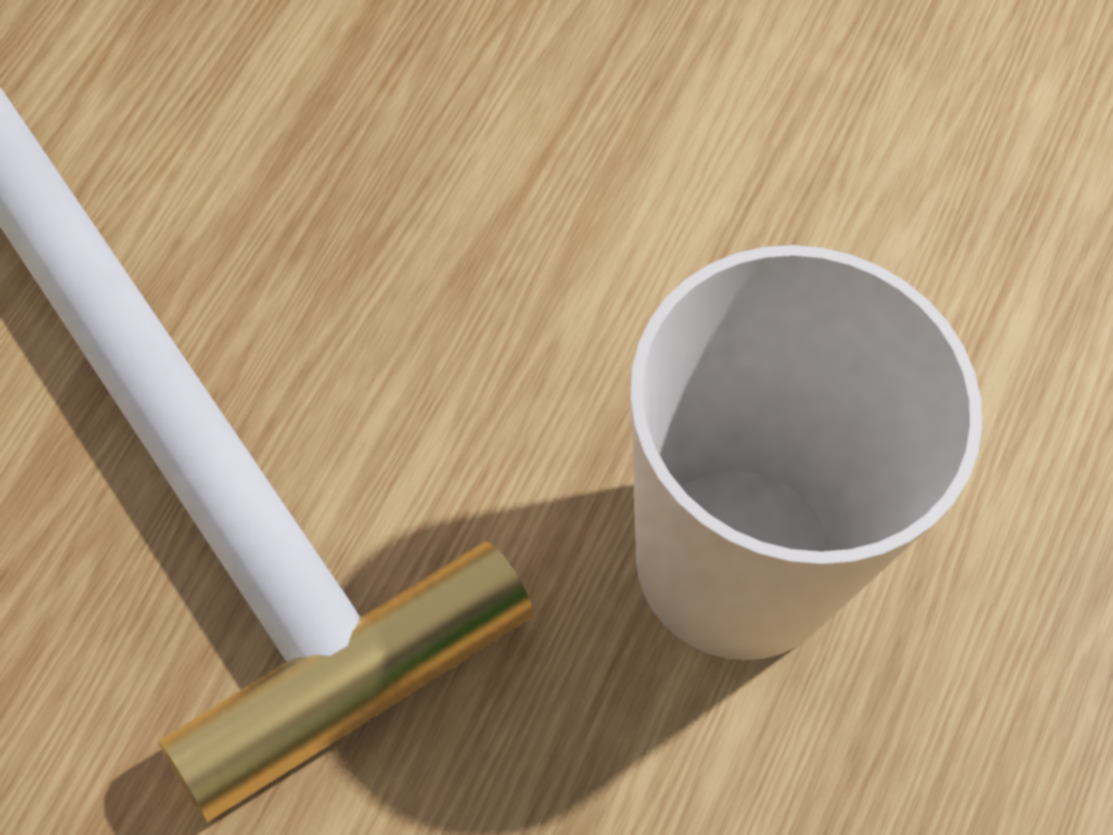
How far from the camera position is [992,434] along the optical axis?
0.63m

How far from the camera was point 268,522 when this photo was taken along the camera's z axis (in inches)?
22.62

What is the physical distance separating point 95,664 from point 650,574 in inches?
6.49

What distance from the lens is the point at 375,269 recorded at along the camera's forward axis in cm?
64.3

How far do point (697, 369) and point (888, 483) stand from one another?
64mm

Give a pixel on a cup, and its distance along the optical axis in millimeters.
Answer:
(790, 443), 597 millimeters

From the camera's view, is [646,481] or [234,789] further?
[234,789]

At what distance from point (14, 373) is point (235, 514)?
0.10m

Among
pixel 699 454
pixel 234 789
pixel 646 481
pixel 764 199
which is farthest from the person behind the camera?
pixel 764 199

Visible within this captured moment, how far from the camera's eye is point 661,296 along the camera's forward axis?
2.120 feet

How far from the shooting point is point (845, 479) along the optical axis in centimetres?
58.8

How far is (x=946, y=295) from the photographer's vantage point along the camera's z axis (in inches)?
25.75

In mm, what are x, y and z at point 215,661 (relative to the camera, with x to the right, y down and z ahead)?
(-101, 72, 581)

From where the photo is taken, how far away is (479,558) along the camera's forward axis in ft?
1.89

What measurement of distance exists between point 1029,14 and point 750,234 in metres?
0.14

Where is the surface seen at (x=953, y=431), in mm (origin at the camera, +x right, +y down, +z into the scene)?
(104, 4, 517)

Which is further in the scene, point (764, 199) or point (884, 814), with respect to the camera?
point (764, 199)

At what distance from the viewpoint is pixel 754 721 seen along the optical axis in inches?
23.03
